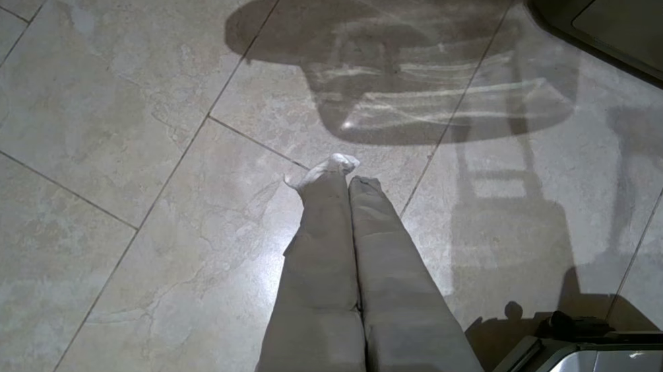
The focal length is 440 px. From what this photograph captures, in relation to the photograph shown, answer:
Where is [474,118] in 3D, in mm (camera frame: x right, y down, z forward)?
(211, -101, 672)

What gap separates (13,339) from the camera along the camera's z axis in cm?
56.7

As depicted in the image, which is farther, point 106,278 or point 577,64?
point 577,64

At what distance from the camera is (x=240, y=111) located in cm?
65.1

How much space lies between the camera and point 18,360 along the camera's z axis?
56.2 centimetres

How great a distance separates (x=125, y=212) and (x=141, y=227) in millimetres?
31

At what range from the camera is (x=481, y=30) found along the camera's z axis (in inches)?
27.57

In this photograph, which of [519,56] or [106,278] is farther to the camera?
[519,56]

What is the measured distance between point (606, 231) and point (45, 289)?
79.7cm

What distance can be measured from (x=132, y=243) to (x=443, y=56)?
535mm

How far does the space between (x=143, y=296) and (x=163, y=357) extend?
0.09 m

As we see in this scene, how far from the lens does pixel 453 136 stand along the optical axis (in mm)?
664

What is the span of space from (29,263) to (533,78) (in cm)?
78.4

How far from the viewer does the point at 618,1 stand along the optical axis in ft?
1.91

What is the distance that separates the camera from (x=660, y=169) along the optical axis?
2.194 feet

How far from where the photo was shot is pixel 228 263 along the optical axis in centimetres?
60.5

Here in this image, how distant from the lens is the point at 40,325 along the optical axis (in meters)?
0.57

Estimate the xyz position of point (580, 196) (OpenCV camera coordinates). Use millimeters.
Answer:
(359, 16, 655)

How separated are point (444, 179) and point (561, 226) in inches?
7.05

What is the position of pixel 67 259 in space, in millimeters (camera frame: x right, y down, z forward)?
(-371, 103, 592)
